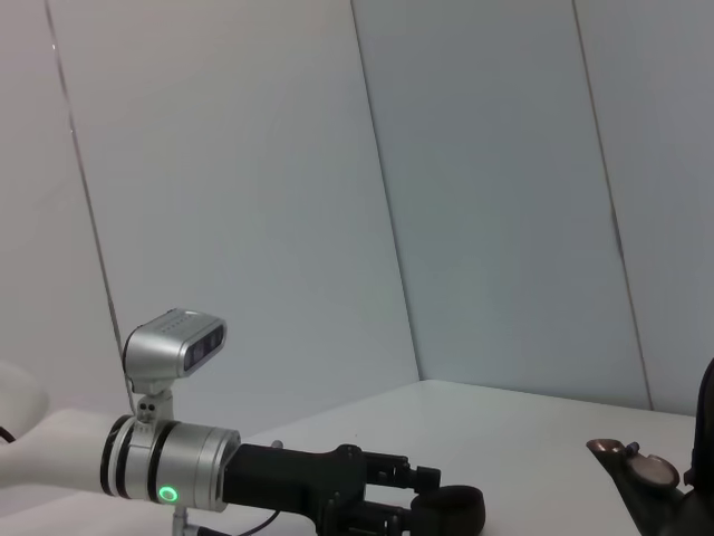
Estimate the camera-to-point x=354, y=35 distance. About 967 millimeters.
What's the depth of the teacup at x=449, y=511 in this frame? About 458 millimeters.
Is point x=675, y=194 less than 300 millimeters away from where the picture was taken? No.
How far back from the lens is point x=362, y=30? About 958 millimeters.
